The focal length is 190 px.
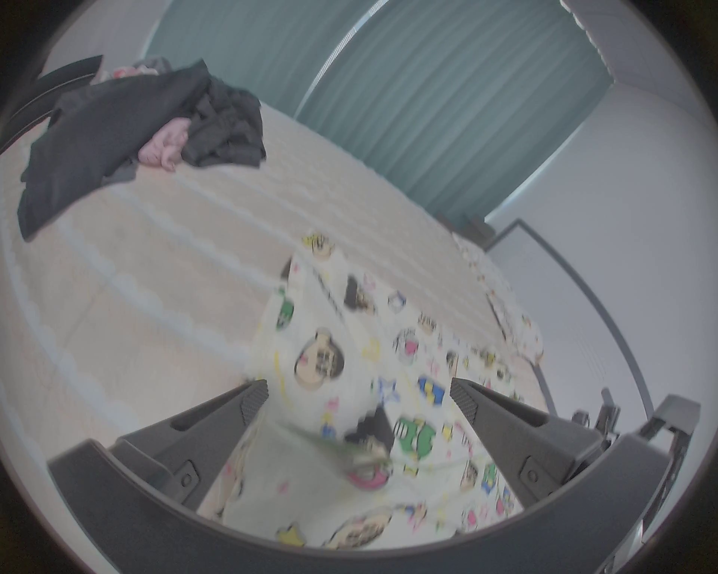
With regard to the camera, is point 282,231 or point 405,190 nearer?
point 282,231

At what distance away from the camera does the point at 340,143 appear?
112.9 cm

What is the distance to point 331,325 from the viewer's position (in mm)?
176

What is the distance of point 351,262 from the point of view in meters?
0.265

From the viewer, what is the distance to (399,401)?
0.553ft

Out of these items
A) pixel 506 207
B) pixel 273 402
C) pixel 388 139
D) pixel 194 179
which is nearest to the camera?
pixel 273 402

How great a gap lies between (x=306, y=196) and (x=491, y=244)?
1435 mm

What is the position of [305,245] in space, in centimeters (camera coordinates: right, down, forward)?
(-6.4, -5.1, 23.1)

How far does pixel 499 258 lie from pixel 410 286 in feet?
3.935

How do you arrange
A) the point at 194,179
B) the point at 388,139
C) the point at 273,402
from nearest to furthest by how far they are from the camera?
the point at 273,402, the point at 194,179, the point at 388,139

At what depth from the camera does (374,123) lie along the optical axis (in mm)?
1029

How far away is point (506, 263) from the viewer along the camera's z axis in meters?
1.080

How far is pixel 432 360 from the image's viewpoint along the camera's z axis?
0.828ft

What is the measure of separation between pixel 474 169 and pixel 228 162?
160.1 cm

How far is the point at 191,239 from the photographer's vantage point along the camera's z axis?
0.491 feet

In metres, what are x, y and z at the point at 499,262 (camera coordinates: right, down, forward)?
(0.971, -0.165, 1.131)

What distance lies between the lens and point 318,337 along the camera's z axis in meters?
0.164

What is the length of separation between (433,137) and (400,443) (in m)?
1.556

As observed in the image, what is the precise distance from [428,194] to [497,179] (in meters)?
0.605

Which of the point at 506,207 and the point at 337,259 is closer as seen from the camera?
the point at 337,259

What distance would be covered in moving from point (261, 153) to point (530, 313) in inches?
51.47

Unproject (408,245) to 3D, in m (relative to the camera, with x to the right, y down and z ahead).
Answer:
(0.133, -0.108, 0.492)

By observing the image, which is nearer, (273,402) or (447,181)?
(273,402)
